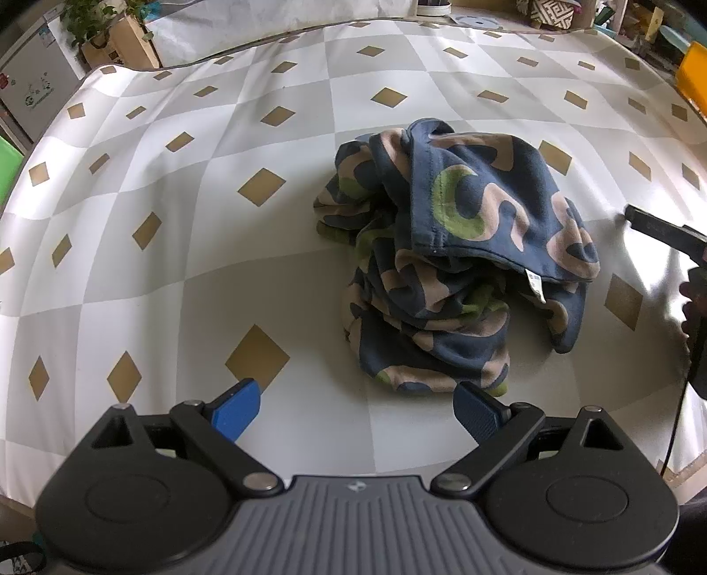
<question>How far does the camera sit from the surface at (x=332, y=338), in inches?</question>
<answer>10.1 inches</answer>
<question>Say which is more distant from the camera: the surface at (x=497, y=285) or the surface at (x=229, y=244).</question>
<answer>the surface at (x=229, y=244)</answer>
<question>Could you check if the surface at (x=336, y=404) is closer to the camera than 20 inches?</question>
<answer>yes</answer>
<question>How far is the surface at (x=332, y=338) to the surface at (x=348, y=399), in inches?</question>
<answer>1.9 inches</answer>
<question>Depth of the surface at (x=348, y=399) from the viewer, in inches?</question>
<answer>9.4 inches</answer>
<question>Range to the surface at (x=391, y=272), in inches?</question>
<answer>8.7 inches</answer>
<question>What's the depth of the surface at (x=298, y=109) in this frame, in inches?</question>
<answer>17.1 inches</answer>
